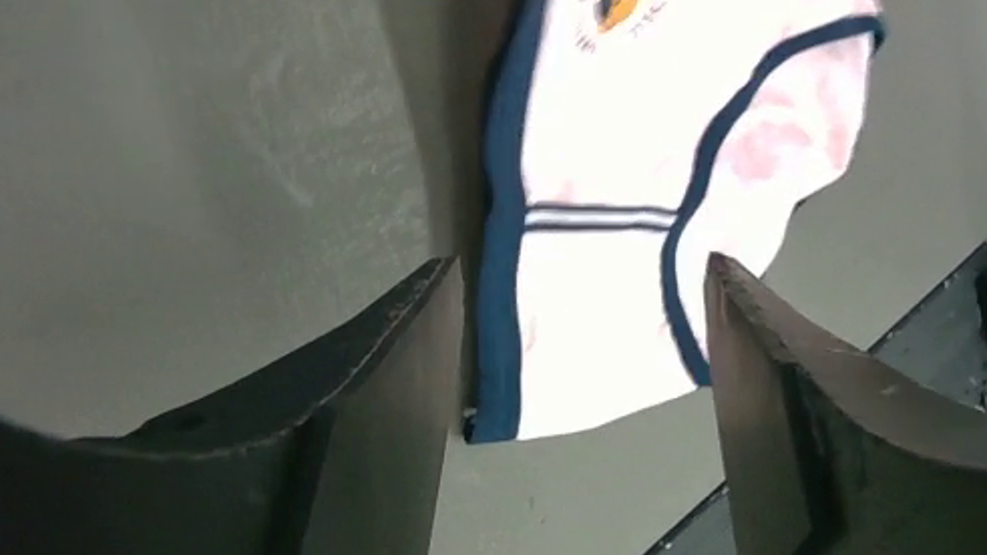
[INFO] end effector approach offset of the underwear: 0.105 metres
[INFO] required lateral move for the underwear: right
